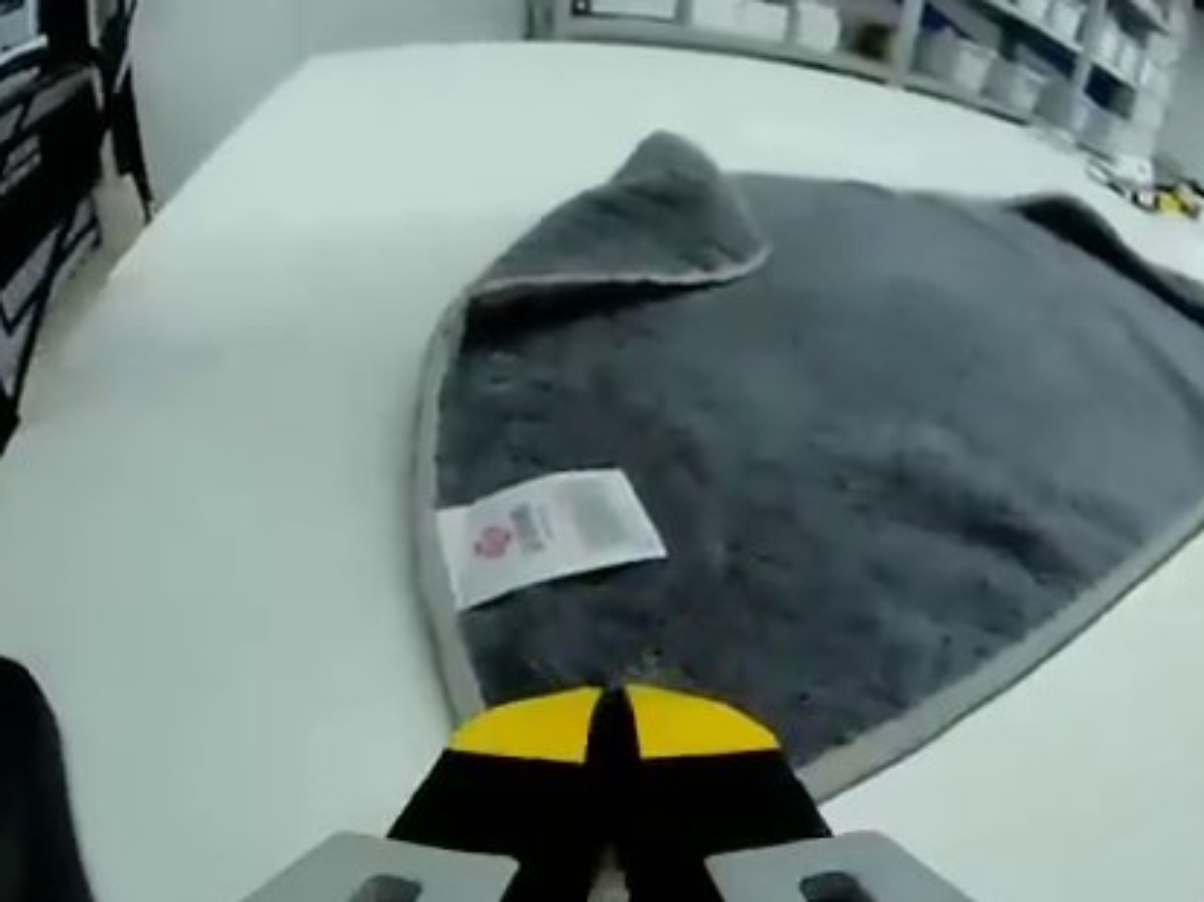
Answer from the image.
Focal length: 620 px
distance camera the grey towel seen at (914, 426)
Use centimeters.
Somewhere near 19.7 centimeters.
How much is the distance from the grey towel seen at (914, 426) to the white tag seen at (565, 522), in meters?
I get 0.128 meters.
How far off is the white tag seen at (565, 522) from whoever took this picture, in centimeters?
About 15.6 centimeters from the camera.
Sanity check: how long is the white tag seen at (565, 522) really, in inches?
That's around 2.0 inches.
